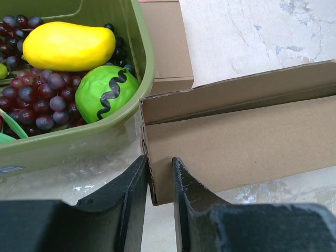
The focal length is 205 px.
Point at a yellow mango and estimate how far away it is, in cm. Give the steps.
Location: (68, 46)
Edge pixels: (23, 44), (114, 48)
Apparent span = sqrt((114 - 23)^2 + (48 - 44)^2) = 91 px
True span ≈ 11.5 cm
Distance = focal length * true span / apparent span = 205 * 11.5 / 91 = 25.9 cm
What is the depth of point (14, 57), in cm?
32.3
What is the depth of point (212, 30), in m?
0.446
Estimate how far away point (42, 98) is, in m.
0.263
